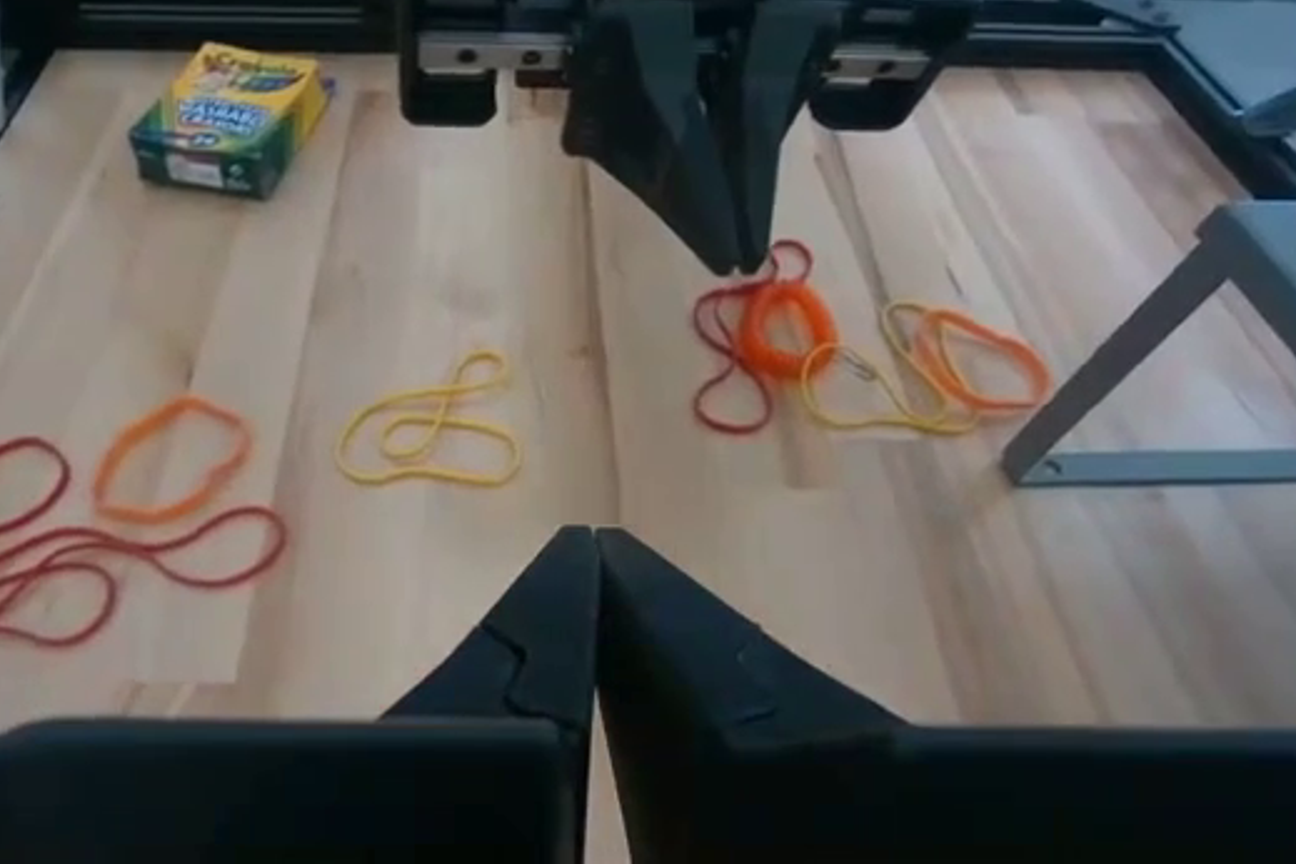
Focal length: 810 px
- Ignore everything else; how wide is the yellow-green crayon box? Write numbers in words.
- Three inches.
